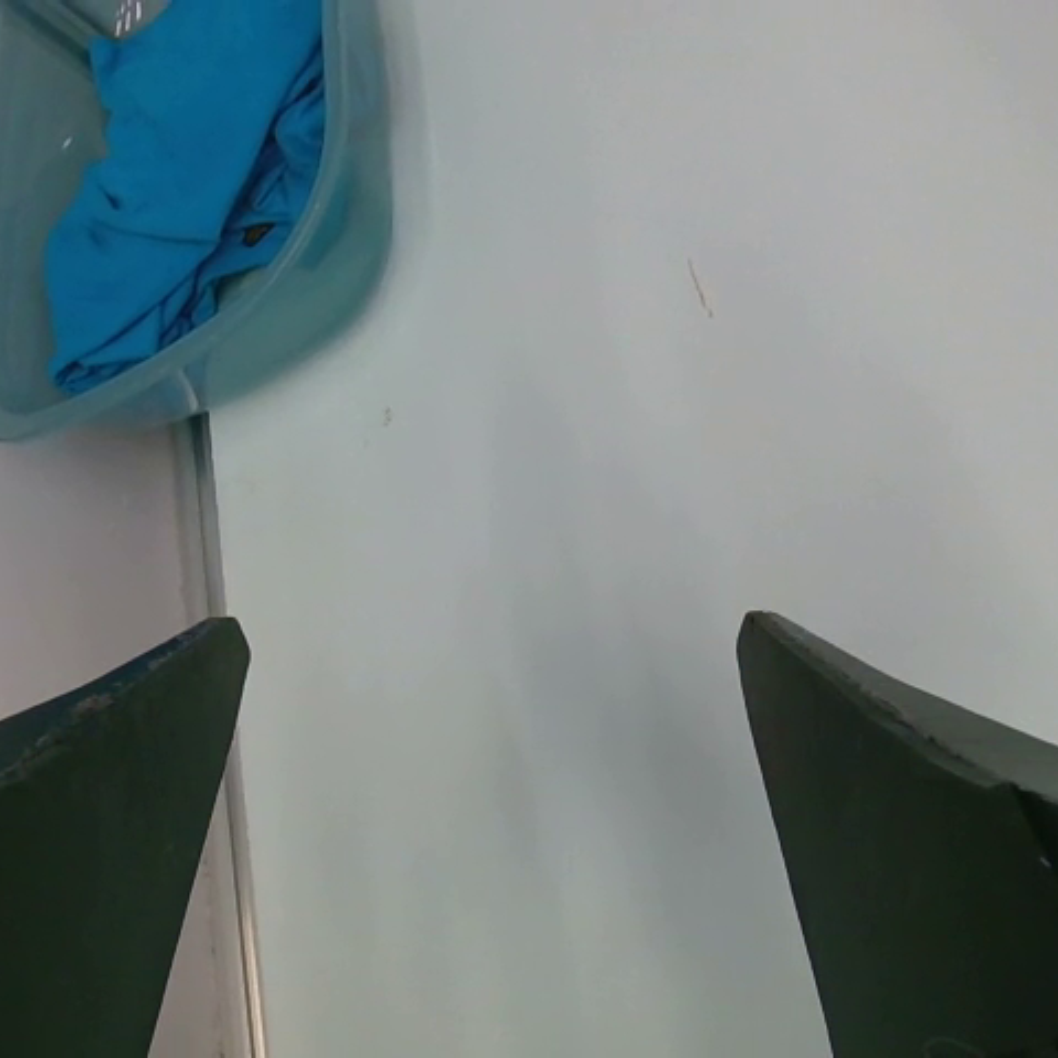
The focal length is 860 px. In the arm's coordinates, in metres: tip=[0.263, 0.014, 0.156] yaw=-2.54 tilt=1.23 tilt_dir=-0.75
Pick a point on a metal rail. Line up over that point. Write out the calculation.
Metal rail: pixel (241, 847)
Where the gripper would land: (731, 703)
Offset right in the image ≈ -0.220 m
Offset up in the image ≈ -0.049 m
Image right, in the arm's axes = (cos(yaw), sin(yaw)) = (cos(-2.54), sin(-2.54)) = (-0.824, -0.566)
Image up, in the arm's axes = (-sin(yaw), cos(yaw)) = (0.566, -0.824)
Move = offset right × image right + offset up × image up = -0.220 × (-0.824, -0.566) + (-0.049) × (0.566, -0.824) = (0.154, 0.165) m
Target = tip + move = (0.263, 0.014) + (0.154, 0.165) = (0.417, 0.179) m
Length of the move = √(0.154² + 0.165²) = 0.226 m
Lined up before the move (within 0.02 m)? 0.226 ≥ 0.02, so no
